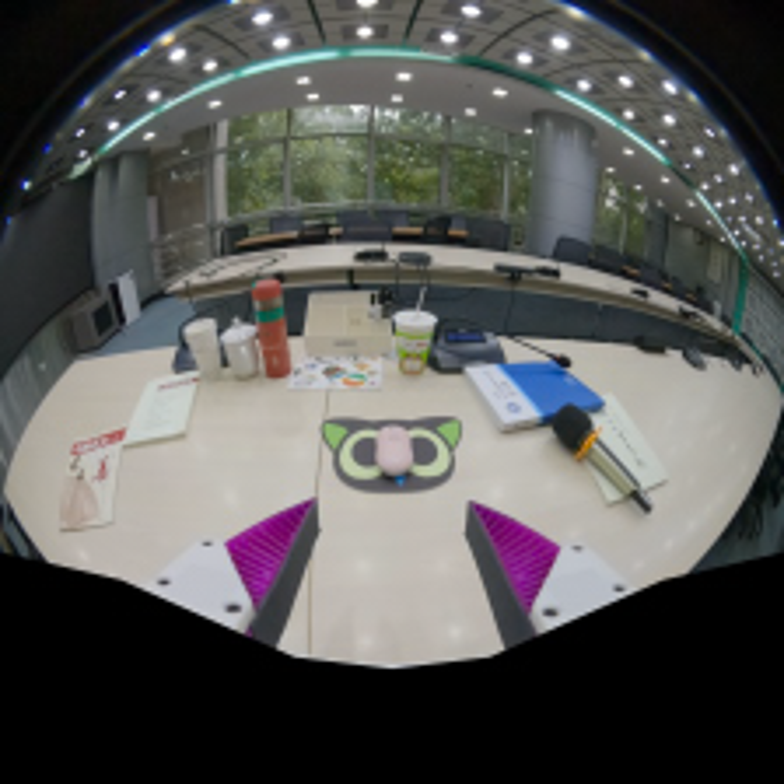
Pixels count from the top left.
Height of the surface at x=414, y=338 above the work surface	10.1 centimetres.
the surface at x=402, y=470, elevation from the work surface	2.1 centimetres.
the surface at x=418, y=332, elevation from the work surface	11.5 centimetres.
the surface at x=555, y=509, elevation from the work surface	0.0 centimetres.
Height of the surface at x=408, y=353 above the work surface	6.4 centimetres.
